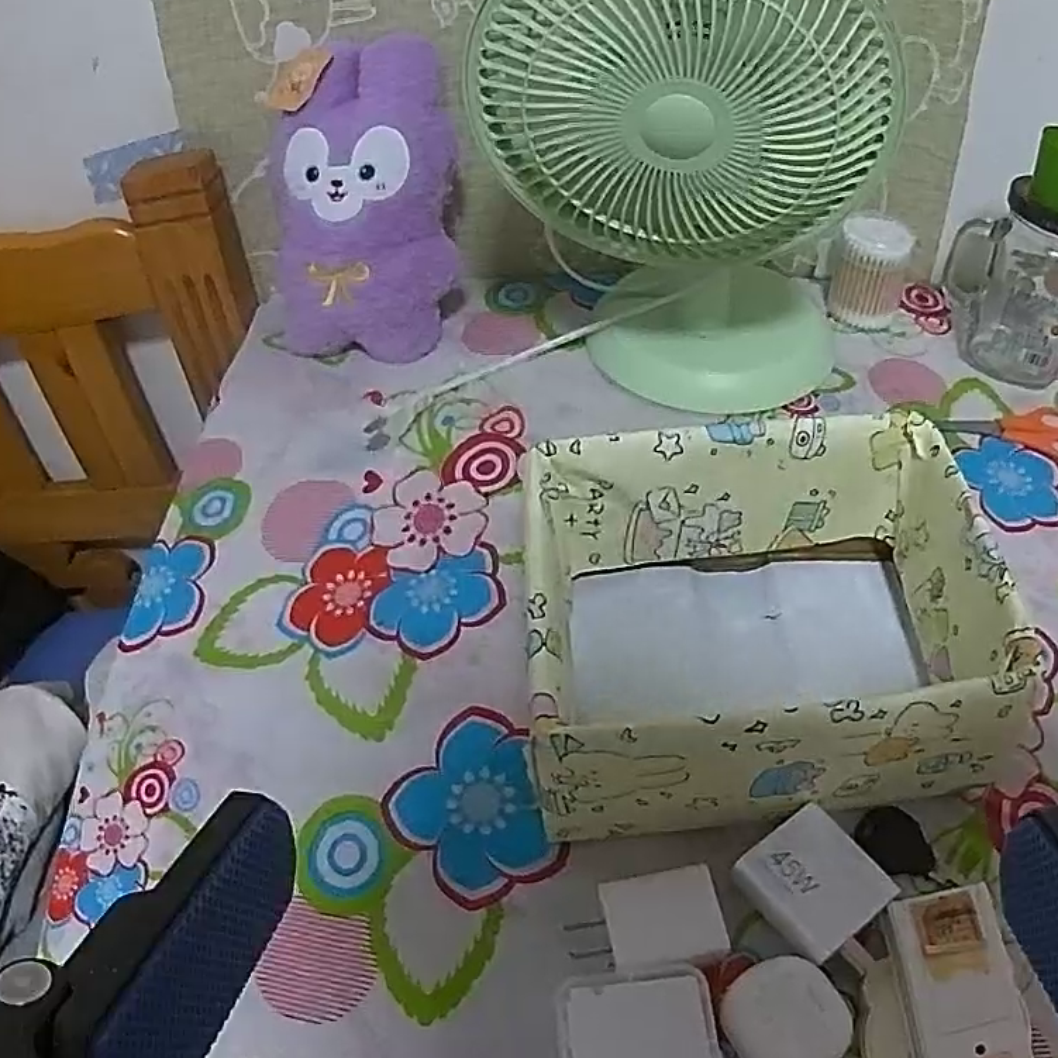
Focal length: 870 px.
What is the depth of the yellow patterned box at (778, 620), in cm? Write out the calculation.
Real span ≈ 17.4 cm
Edge pixels: (755, 418), (799, 803)
Apparent span = sqrt((799 - 755)^2 + (803 - 418)^2) = 388 px
Depth = focal length * real span / apparent span = 870 * 17.4 / 388 = 39.0 cm
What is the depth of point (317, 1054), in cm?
29.4
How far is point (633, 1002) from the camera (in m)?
0.29
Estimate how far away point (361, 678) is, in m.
0.41
